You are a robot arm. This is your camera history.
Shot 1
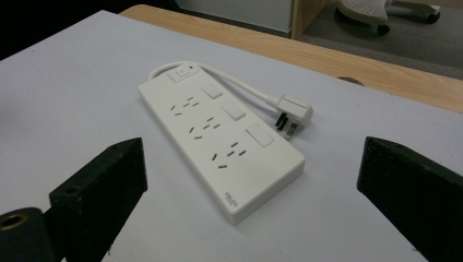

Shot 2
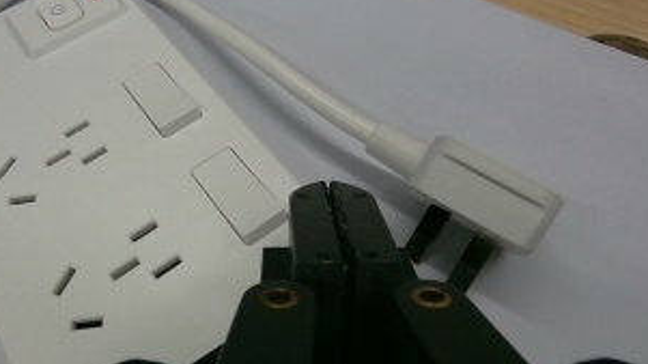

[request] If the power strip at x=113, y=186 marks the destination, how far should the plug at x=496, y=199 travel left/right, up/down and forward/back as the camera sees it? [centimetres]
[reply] left by 10.1, up by 0.3, forward by 1.8
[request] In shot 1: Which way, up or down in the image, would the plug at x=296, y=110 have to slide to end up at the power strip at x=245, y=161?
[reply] down
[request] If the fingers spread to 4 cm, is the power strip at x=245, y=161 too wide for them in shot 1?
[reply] Yep
